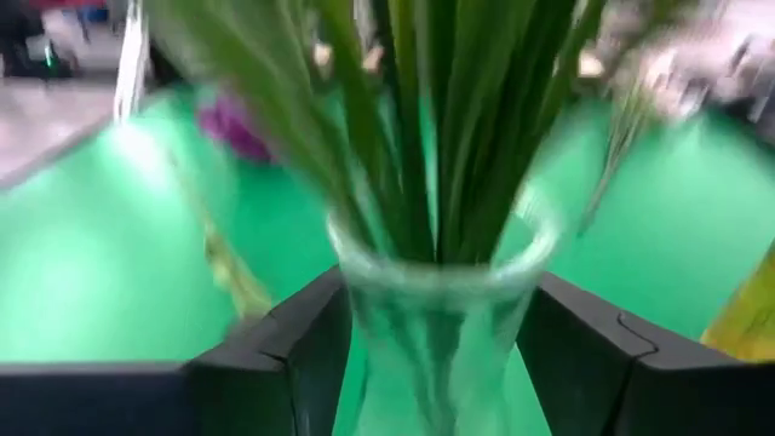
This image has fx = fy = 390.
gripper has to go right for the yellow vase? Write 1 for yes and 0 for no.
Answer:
1
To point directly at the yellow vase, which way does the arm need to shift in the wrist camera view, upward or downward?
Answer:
Down
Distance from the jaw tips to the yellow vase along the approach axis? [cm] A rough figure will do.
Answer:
5 cm
